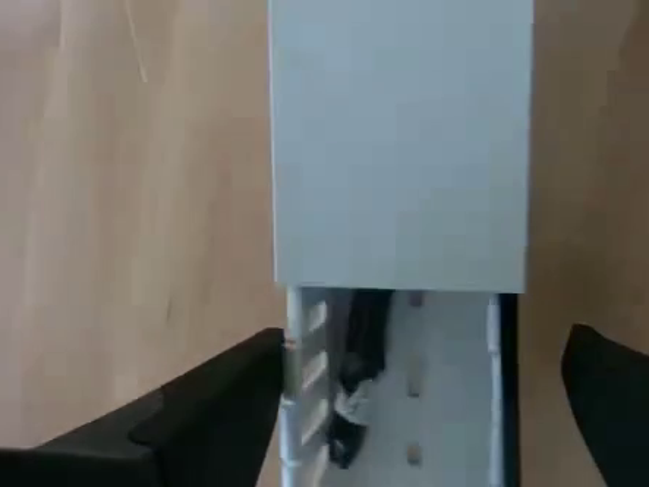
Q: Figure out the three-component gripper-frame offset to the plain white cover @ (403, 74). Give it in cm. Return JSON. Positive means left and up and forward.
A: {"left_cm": 0.5, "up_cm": 5.9, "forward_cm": -0.5}
